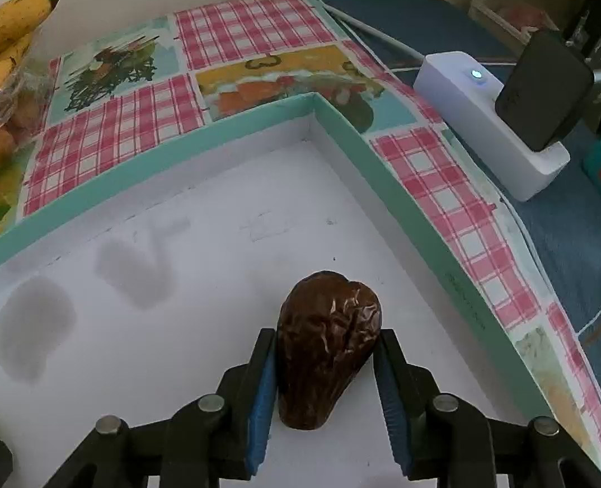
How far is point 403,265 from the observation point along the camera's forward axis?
0.14m

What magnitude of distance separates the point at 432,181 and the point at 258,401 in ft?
0.46

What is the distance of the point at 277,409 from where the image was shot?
4.65 inches

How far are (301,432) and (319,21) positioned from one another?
30.6 centimetres

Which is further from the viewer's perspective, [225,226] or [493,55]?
[493,55]

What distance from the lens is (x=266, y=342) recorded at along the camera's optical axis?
4.13 inches

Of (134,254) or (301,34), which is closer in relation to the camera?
(134,254)

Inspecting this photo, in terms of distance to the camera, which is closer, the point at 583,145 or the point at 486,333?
the point at 486,333

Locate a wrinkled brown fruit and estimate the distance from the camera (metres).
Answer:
(325,348), 0.100 metres

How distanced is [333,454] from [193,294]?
8.5 cm

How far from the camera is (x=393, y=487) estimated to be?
0.10m

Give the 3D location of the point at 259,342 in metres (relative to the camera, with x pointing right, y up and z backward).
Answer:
(-0.013, -0.031, -0.105)

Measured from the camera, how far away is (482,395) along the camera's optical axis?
0.12 meters

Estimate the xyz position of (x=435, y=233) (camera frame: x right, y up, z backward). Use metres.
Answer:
(0.051, 0.004, -0.125)

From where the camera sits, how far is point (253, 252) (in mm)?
146

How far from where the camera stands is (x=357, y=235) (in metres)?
0.15

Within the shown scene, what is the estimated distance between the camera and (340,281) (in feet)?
0.36

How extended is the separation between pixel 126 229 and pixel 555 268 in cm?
22.7
